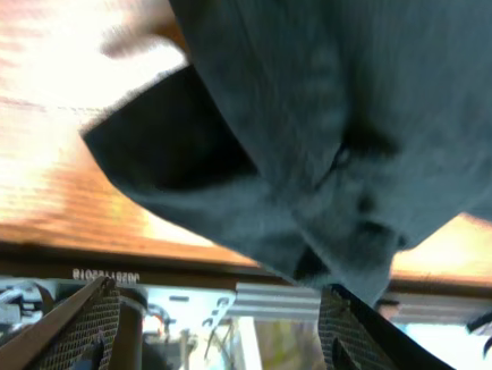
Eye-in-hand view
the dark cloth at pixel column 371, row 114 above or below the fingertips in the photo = above
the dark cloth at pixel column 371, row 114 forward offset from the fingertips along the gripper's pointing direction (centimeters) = 12
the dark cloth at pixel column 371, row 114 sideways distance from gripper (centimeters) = 8 right
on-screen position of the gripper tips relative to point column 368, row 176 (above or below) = below
